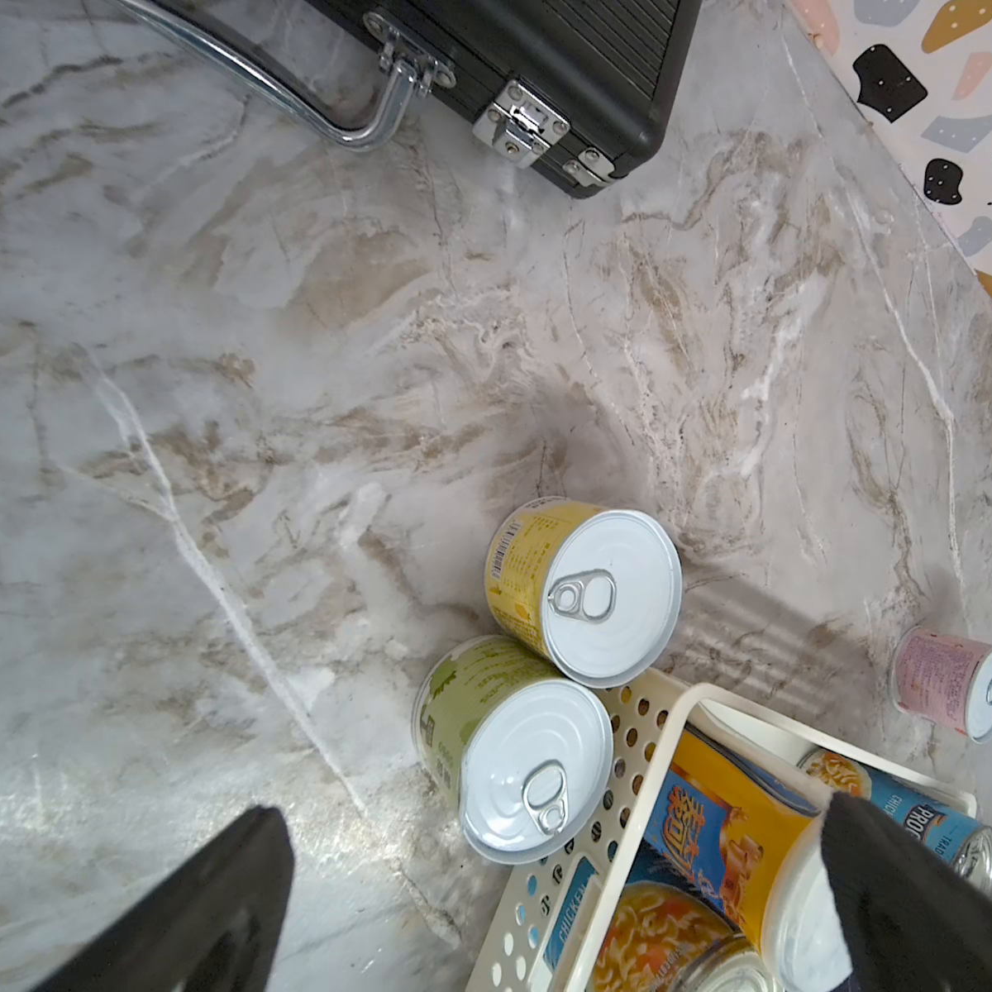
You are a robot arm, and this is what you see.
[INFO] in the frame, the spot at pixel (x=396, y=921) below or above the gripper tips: below
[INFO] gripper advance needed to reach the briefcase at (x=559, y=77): 18.9 cm
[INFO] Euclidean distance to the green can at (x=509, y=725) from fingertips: 13.4 cm
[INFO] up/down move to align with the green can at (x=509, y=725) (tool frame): down: 8.4 cm
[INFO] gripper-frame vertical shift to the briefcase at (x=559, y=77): up: 13.1 cm
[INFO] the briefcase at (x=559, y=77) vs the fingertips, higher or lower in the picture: higher
